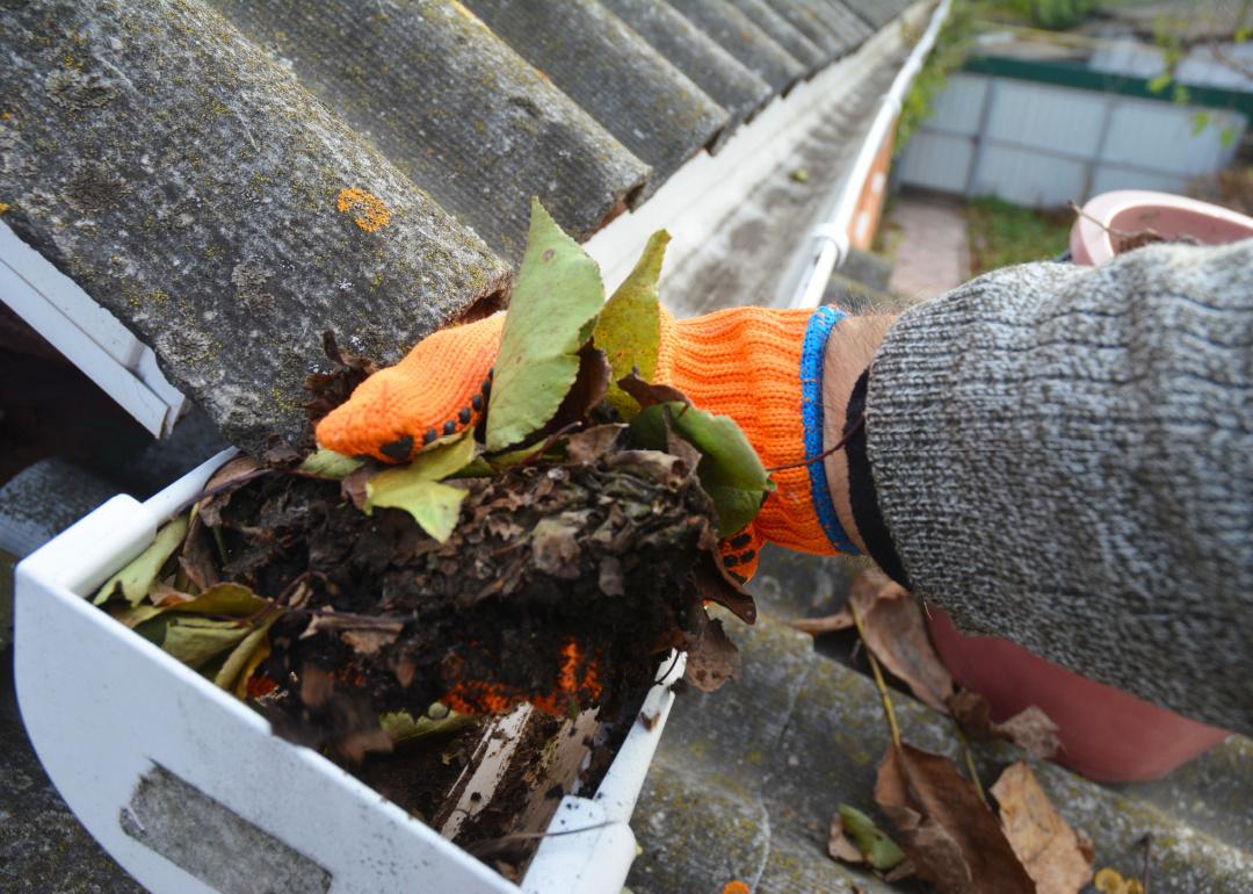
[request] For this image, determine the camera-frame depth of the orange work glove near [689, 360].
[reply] Roughly 15.1 in from the viewpoint.
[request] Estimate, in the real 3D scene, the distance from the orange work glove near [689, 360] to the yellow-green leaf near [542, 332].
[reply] ~2.9 in
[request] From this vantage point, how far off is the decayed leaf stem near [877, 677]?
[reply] Somewhere near 20.9 in.
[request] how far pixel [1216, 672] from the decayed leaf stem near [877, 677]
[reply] Close to 9.8 in.
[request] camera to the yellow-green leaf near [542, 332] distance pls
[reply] It's 12.7 in away.
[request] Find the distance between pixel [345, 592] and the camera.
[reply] About 12.1 in from the camera.
